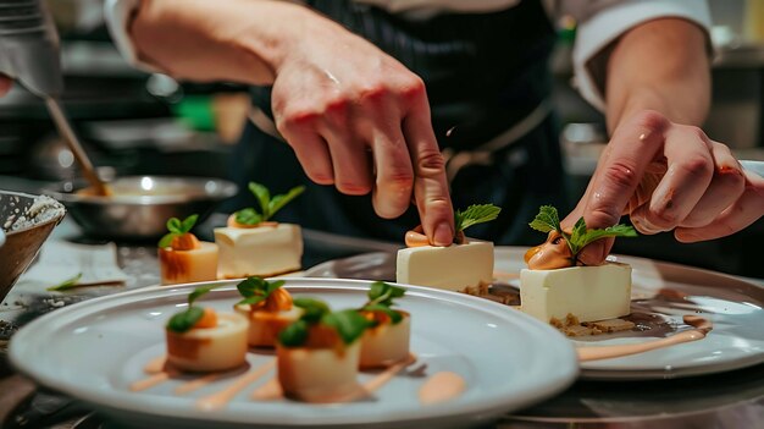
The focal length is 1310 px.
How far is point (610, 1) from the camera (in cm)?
123.7
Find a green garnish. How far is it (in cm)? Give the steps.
Position in the image: (579, 230)
Endpoints: (530, 223), (635, 236)
Span in the image = sqrt((635 - 530)**2 + (236 - 223)**2) = 106 px
Physical span ~ 6.9 cm
Distance = focal length * physical span / span in the image = 1310 * 6.9 / 106 = 85.3 cm
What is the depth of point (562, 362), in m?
0.657
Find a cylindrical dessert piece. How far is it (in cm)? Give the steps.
Position in the image: (319, 368)
Endpoints: (278, 375), (358, 359)
Span in the image = sqrt((358 - 278)**2 + (375 - 359)**2) = 82 px
Physical span ~ 4.1 cm
Distance = focal length * physical span / span in the image = 1310 * 4.1 / 82 = 65.5 cm
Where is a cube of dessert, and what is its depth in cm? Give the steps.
Position in the image: (576, 292)
Endpoints: (520, 295), (630, 290)
Span in the image = sqrt((630 - 520)**2 + (295 - 290)**2) = 110 px
Physical span ~ 7.2 cm
Distance = focal length * physical span / span in the image = 1310 * 7.2 / 110 = 85.7 cm
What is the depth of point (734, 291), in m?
0.934
